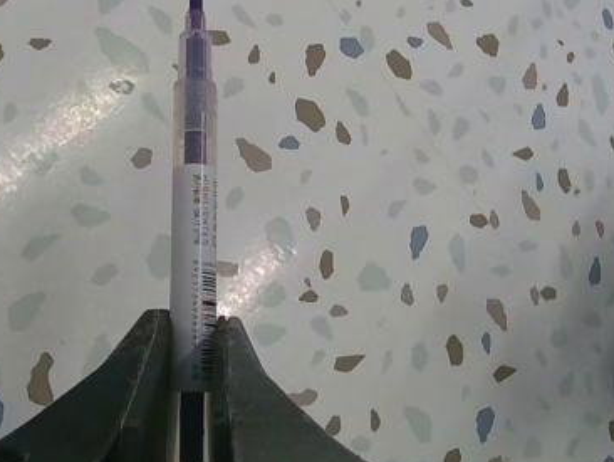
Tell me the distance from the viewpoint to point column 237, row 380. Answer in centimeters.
10.1 cm.
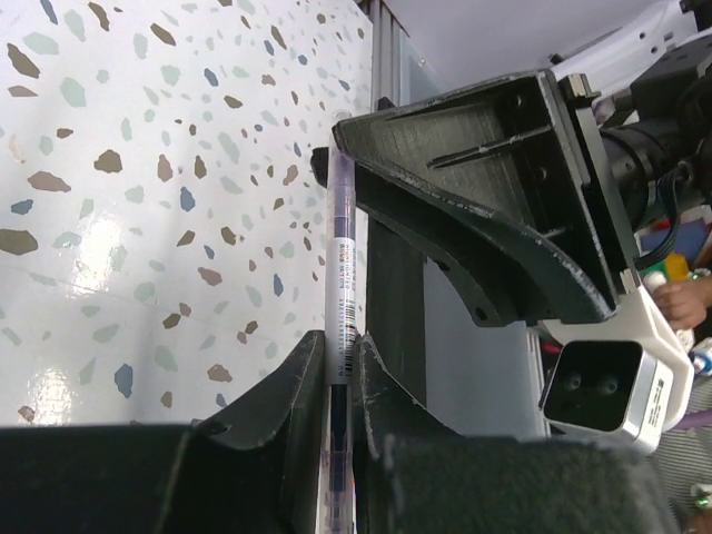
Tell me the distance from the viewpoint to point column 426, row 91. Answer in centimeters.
74.1 cm.
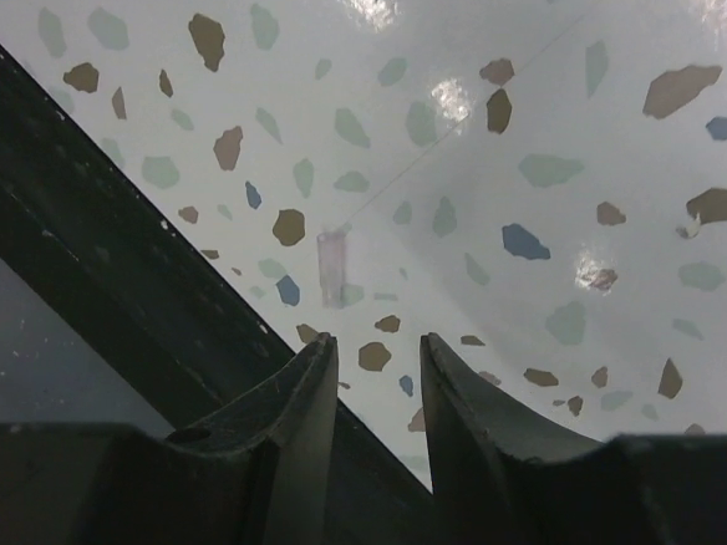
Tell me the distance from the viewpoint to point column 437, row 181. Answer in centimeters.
18.0 cm.
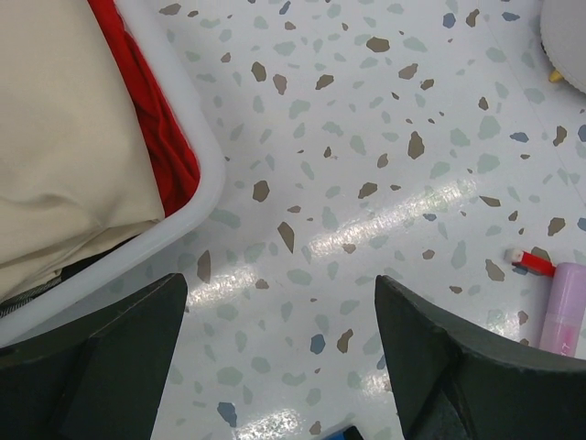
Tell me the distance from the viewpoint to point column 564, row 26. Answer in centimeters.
30.0 cm.
